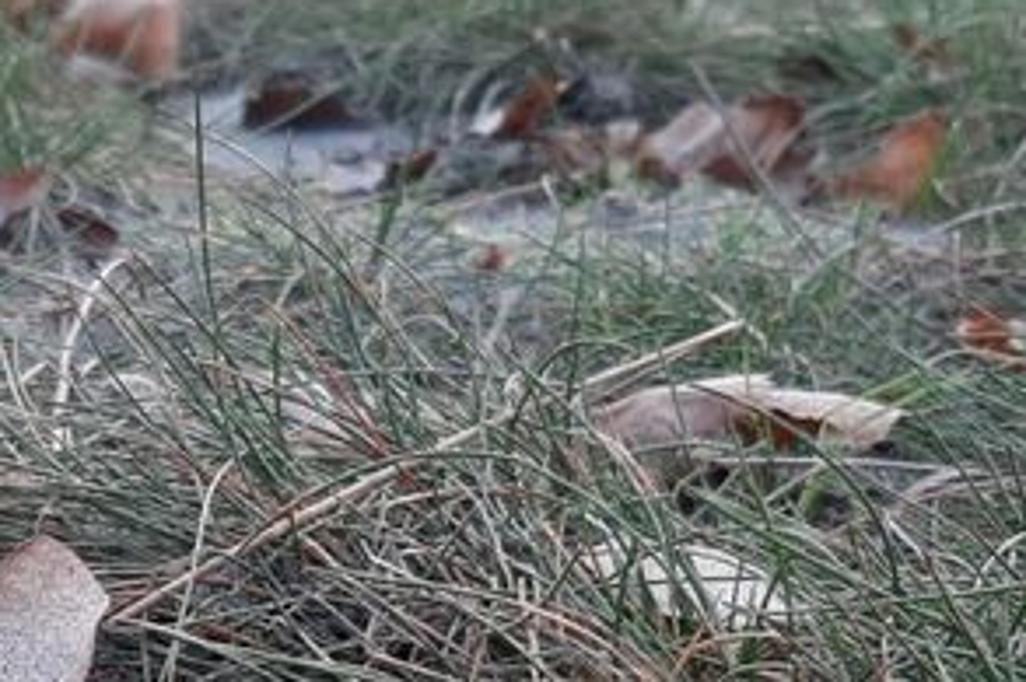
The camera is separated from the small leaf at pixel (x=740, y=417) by 0.634 m.
